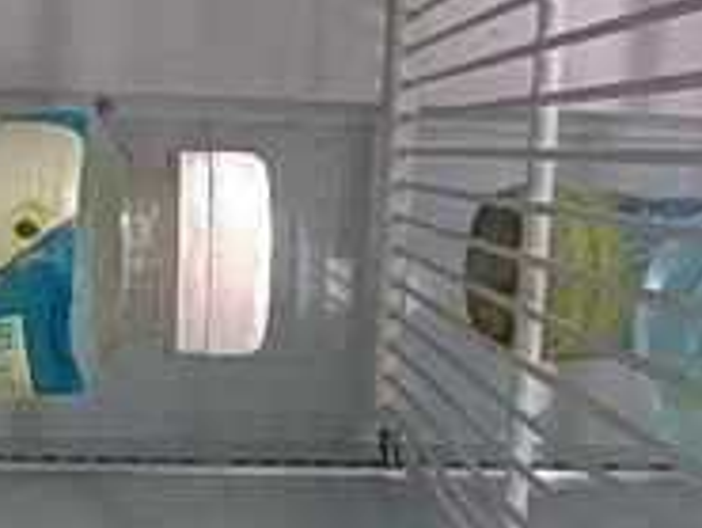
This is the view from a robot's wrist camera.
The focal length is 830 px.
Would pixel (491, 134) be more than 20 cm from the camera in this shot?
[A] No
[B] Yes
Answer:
B
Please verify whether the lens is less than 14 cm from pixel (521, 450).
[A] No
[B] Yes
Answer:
A
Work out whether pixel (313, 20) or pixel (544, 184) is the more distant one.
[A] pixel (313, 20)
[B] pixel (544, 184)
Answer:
A
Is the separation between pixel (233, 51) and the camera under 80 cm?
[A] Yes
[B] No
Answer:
A
